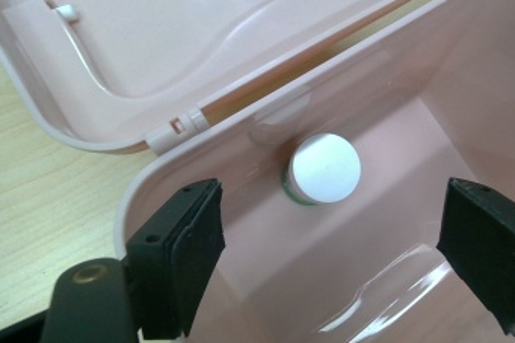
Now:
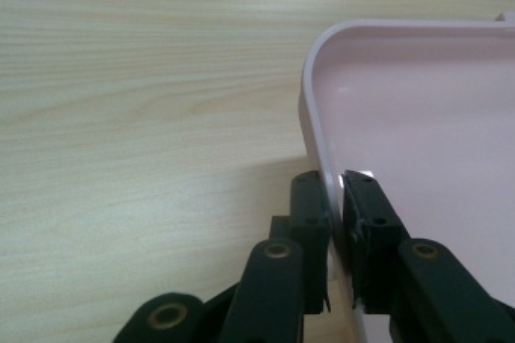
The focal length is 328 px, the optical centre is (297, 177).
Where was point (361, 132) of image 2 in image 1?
out of view
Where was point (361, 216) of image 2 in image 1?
on the gripper
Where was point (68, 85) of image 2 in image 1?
out of view
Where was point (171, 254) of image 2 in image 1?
[8, 134]
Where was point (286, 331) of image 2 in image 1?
on the gripper
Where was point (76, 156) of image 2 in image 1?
out of view
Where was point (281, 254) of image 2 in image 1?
on the gripper
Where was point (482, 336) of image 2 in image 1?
on the gripper
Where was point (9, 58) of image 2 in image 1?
out of view
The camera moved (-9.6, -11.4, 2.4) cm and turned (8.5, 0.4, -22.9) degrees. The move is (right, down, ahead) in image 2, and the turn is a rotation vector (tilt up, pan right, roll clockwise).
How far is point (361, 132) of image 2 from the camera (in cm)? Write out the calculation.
Match in image 1: out of view, so can't triangulate
Estimated depth ≈ 17.0 cm
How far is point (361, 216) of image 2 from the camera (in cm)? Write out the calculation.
Match in image 1: it moves with the camera, so can't triangulate
Estimated depth ≈ 8.2 cm
